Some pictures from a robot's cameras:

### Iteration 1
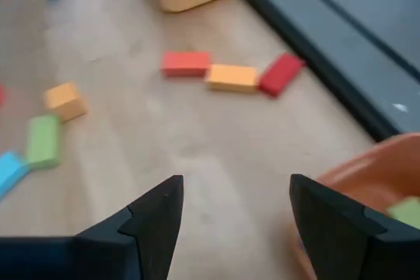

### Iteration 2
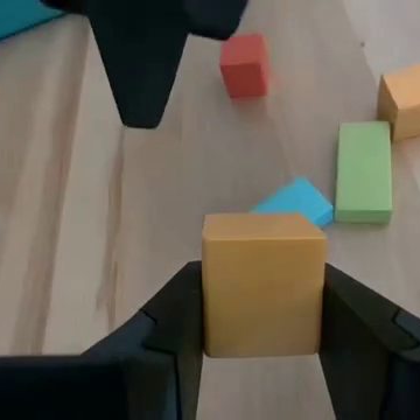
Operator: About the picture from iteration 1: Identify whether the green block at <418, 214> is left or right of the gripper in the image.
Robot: Right, I think.
